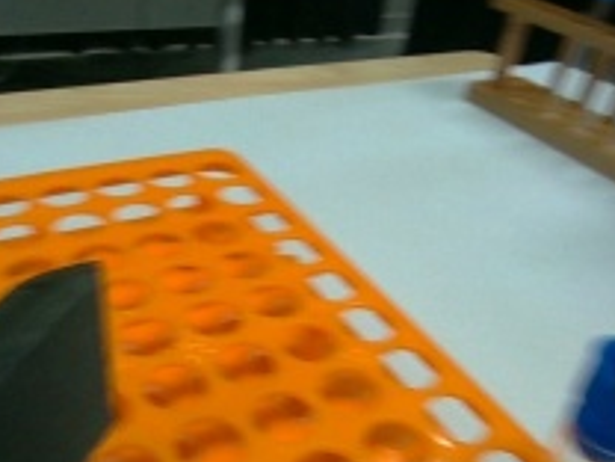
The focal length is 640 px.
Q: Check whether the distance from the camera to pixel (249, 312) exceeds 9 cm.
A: Yes
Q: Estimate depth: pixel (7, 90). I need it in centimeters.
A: About 189.2 cm from the camera.
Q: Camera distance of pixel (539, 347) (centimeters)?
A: I'd estimate 29.1 cm.
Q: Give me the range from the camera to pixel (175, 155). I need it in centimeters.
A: About 29.4 cm.
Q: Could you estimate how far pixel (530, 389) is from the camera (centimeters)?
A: That's 26.7 cm.
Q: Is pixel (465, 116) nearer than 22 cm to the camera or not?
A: No
